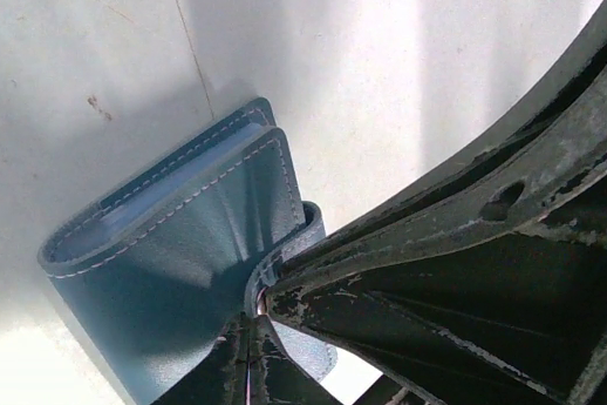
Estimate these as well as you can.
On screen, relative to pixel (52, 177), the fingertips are lower.
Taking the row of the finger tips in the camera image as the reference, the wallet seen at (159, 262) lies above it.
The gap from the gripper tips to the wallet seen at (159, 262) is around 37 millimetres.
